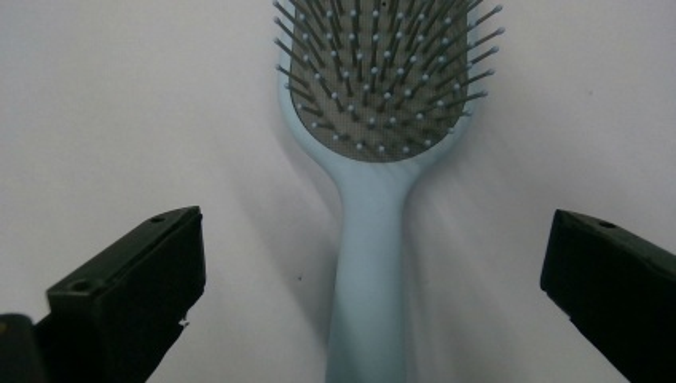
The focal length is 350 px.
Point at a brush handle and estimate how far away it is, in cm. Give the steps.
Position in the image: (367, 355)
Edges: (335, 282), (401, 283)
Apparent span = sqrt((401 - 335)^2 + (283 - 282)^2) = 66 px
Real span: about 1.8 cm
Depth = focal length * real span / apparent span = 350 * 1.8 / 66 = 9.5 cm
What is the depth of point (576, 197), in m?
0.129
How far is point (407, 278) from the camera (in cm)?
12.9
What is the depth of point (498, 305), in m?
0.126
